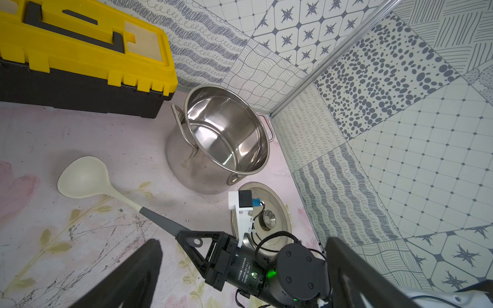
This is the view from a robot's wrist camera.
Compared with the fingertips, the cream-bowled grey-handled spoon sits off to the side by three hundred twenty-one millimetres to the left.
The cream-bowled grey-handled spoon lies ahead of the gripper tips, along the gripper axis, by two hundred twenty-six millimetres.
